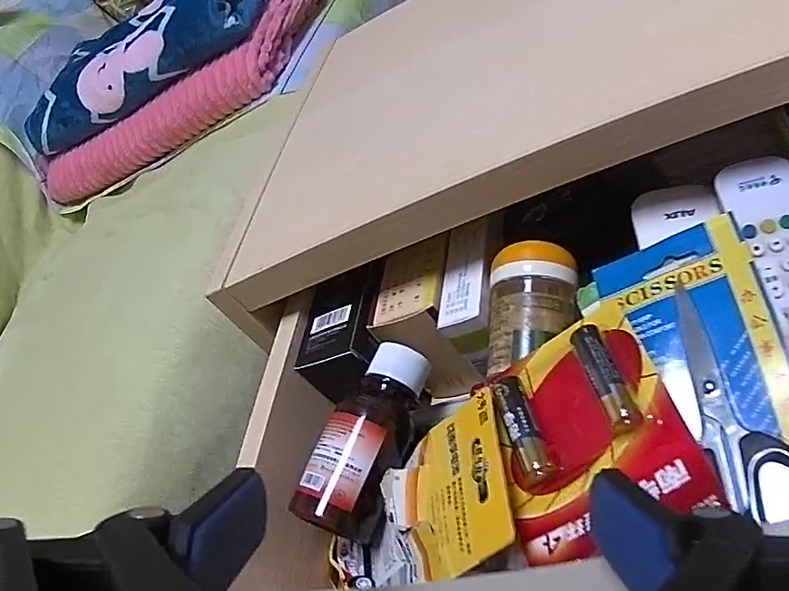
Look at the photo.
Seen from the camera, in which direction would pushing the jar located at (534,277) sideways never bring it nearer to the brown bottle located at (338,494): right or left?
right
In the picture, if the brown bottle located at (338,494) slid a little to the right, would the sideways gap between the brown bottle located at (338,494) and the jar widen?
no
